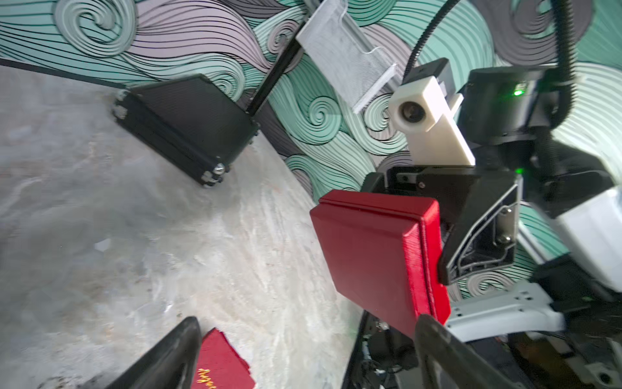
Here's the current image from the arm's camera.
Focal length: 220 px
Query: The box at pixel 370,262: how wide? In centimeters, please. Digits only.
Result: 8.6
Query: Give the depth of the box at pixel 370,262 relative to the camera. In centimeters, please. Digits only.
Result: 14.8
